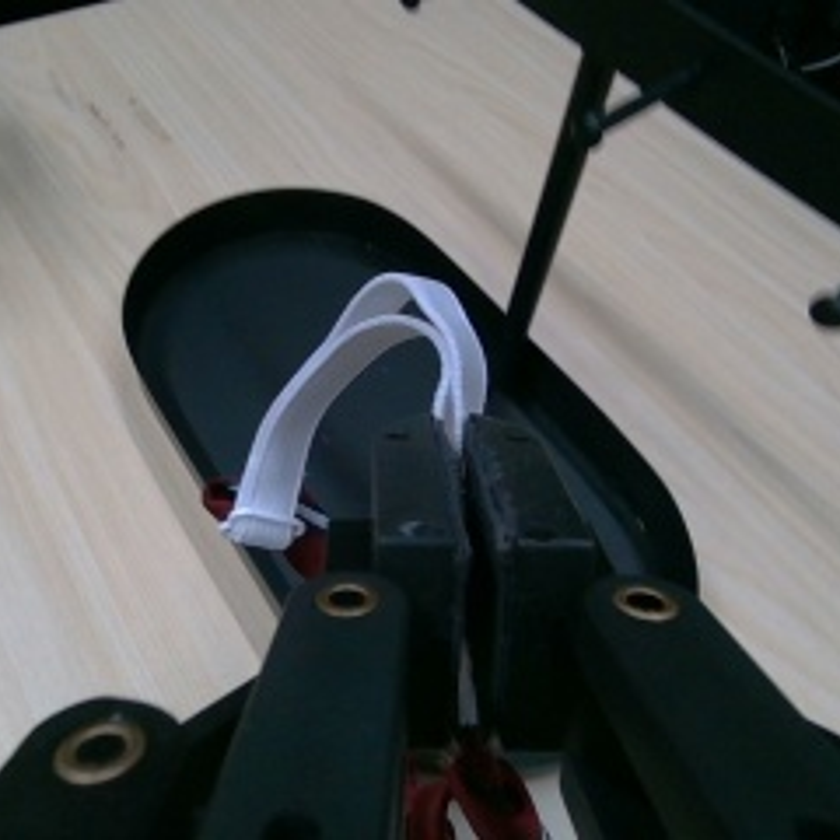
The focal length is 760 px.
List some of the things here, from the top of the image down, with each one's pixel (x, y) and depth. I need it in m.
- black metal stand: [523, 278], 0.298 m
- black oval tray: [222, 309], 0.377 m

